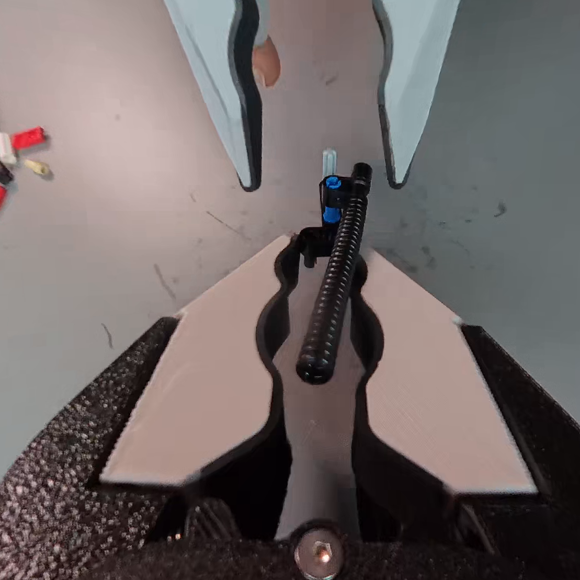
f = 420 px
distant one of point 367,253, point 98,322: Point 98,322
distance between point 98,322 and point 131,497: 5.6 inches
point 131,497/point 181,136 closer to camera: Point 131,497
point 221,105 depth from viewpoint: 4.9 inches
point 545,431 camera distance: 2.7 inches
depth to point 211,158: 8.1 inches
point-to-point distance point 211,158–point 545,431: 7.1 inches
